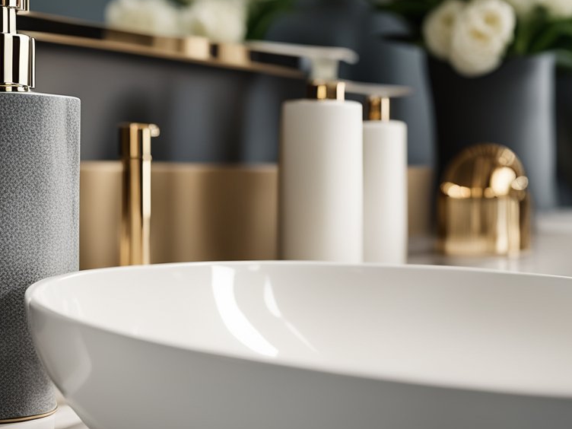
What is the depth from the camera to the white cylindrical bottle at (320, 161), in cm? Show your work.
Edge pixels: (320, 83), (320, 261)
Real size parallel to the image plane ~ 14.4 cm
Size in pixels = 261 - 83 = 178 px
Focal length ~ 870 px
Depth = focal length * real size / size in pixels = 870 * 14.4 / 178 = 70.4 cm
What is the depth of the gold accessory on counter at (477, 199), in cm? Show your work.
Edge pixels: (483, 144), (483, 255)
Real size parallel to the image plane ~ 11.8 cm
Size in pixels = 255 - 144 = 111 px
Depth = focal length * real size / size in pixels = 870 * 11.8 / 111 = 92.5 cm
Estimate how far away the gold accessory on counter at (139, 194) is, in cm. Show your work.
Edge pixels: (139, 123), (139, 265)
Real size parallel to the image plane ~ 10.4 cm
Size in pixels = 265 - 123 = 142 px
Depth = focal length * real size / size in pixels = 870 * 10.4 / 142 = 63.7 cm
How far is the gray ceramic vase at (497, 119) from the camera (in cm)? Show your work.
Edge pixels: (538, 54), (537, 208)
Real size parallel to the image plane ~ 20.2 cm
Size in pixels = sqrt((538 - 537)**2 + (208 - 54)**2) = 154 px
Depth = focal length * real size / size in pixels = 870 * 20.2 / 154 = 114.1 cm
